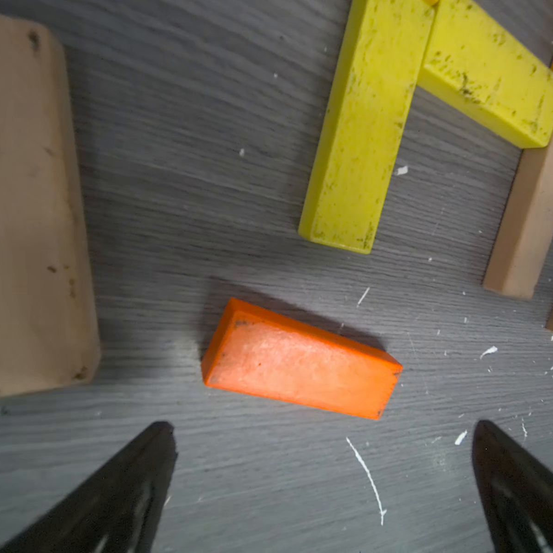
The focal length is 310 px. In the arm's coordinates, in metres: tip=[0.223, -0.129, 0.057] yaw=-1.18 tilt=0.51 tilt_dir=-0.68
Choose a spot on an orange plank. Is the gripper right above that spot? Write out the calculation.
Orange plank: at (298, 359)
Where the gripper would land: (280, 386)
Gap right in the image ≈ 0.008 m
Gap up in the image ≈ 0.010 m
Image right, in the arm's axes = (cos(yaw), sin(yaw)) = (cos(-1.18), sin(-1.18)) = (0.381, -0.925)
Image up, in the arm's axes = (-sin(yaw), cos(yaw)) = (0.925, 0.381)
Move = gap right × image right + gap up × image up = 0.008 × (0.381, -0.925) + 0.010 × (0.925, 0.381) = (0.012, -0.004) m
Target = tip + move = (0.223, -0.129) + (0.012, -0.004) = (0.235, -0.133) m
Distance to move = √(0.012² + (-0.004)²) = 0.013 m
Lined up (within 0.02 m)? 0.013 < 0.02, so yes
